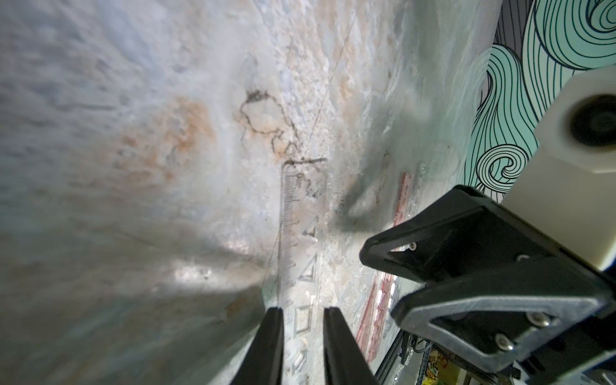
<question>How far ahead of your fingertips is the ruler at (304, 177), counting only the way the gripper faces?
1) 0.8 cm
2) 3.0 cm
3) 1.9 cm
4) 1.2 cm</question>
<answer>2) 3.0 cm</answer>
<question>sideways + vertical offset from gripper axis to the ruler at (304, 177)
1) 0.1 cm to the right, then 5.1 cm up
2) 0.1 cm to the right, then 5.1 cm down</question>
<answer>1) 0.1 cm to the right, then 5.1 cm up</answer>
